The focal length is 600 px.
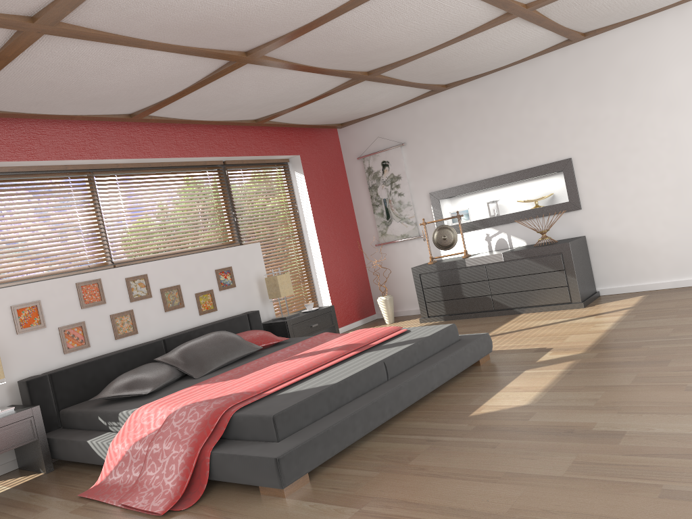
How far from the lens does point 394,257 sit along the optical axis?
723 centimetres

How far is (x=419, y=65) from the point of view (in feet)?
16.7

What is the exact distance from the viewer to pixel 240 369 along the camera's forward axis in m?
3.95

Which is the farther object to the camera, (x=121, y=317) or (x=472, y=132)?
(x=472, y=132)

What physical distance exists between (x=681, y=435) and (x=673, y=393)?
524 millimetres

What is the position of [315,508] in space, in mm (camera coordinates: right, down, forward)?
(-121, 1004, 2416)

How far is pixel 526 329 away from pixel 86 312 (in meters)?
3.50

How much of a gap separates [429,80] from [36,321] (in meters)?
3.92

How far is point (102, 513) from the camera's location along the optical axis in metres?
2.85

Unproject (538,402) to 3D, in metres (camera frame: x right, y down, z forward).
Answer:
(1.00, 0.75, 3.12)

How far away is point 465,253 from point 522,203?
0.84 metres

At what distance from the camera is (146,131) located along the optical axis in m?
5.29

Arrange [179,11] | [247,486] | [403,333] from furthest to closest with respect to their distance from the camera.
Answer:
[403,333]
[179,11]
[247,486]

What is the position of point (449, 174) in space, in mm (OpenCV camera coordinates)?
(1140, -938, 6627)

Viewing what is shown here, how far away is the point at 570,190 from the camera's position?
230 inches

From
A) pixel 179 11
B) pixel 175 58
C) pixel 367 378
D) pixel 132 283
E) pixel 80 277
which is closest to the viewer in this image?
pixel 179 11

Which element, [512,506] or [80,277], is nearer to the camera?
[512,506]

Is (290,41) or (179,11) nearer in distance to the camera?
(179,11)

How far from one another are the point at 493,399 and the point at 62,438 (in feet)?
8.68

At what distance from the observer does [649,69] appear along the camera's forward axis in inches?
208

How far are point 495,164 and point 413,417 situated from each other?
372 centimetres

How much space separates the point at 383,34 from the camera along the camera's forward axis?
13.1ft

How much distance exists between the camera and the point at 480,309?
237 inches
